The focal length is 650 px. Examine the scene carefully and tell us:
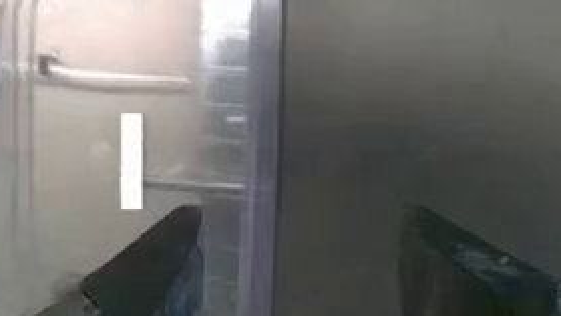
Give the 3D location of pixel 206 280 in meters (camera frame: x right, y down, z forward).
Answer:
(-0.031, 0.051, 0.273)

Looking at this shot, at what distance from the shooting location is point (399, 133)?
0.254 m

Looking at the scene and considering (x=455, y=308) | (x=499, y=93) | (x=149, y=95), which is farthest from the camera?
(x=149, y=95)

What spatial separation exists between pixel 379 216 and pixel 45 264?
14.7cm

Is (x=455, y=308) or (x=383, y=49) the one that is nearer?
(x=455, y=308)

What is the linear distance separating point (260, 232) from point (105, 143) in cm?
7.5

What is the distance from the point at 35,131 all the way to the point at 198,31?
0.279 ft

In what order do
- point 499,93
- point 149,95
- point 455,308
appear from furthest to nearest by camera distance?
point 149,95 → point 499,93 → point 455,308

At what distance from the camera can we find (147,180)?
0.893ft

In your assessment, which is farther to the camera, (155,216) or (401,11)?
(155,216)

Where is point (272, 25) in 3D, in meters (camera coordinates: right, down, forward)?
(-0.004, -0.053, 0.257)

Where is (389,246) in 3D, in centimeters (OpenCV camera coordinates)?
(4.1, 3.4, 25.9)

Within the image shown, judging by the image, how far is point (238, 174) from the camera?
26.6 cm

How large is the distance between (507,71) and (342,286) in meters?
0.103

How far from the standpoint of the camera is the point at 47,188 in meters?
0.280

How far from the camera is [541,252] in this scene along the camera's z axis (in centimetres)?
25.0

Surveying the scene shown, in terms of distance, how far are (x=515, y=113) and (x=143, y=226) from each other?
0.154 meters

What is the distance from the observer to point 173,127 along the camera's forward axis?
268mm

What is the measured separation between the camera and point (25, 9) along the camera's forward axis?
0.888ft

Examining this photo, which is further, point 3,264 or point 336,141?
point 3,264

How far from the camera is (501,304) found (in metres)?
0.074

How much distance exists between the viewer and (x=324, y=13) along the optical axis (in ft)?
0.829

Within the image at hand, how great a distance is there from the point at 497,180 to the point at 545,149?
0.020 meters
